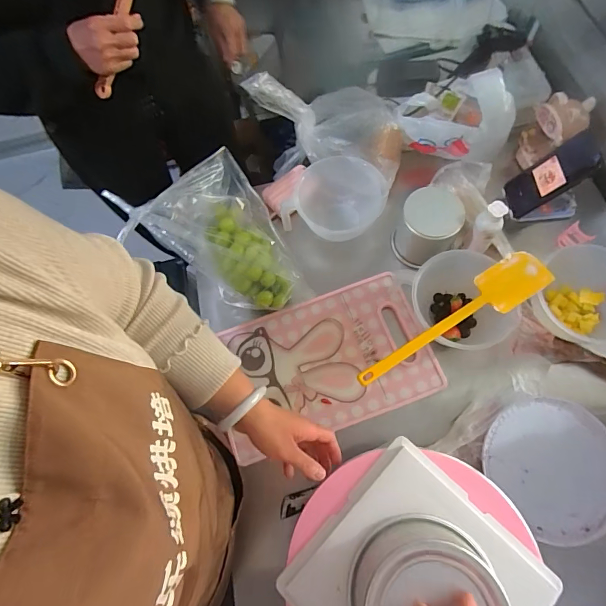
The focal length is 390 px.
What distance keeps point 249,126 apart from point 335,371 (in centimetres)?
120.4

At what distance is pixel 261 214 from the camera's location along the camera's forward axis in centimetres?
68.2

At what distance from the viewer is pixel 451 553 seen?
0.385 m

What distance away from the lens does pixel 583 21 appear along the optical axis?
0.741 m

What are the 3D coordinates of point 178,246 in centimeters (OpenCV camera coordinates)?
(-19.7, -8.8, 62.1)

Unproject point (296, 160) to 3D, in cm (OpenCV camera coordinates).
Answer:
(-1.5, -30.2, 83.3)

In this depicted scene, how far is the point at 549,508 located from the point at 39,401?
2.155ft

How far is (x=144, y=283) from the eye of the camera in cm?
45.0

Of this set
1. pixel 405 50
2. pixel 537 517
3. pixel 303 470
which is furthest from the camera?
pixel 405 50

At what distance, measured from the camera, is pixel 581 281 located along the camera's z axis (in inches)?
25.30

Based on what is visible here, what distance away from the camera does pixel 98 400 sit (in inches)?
11.60

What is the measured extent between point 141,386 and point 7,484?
4.54 inches

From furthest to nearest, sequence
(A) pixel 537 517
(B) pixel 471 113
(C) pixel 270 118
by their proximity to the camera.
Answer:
(C) pixel 270 118 > (B) pixel 471 113 > (A) pixel 537 517

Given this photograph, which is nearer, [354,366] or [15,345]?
[15,345]

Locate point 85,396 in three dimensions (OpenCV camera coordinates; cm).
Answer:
(-15.7, 6.8, 28.5)

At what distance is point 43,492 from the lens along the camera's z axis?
0.829ft

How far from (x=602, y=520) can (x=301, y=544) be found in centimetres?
44.0

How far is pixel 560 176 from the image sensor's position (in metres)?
0.647

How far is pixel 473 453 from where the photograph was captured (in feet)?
1.961

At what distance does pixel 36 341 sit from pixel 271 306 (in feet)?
1.322

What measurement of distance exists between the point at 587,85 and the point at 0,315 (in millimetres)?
1001

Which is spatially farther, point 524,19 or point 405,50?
point 405,50

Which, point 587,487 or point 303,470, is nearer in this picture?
point 303,470
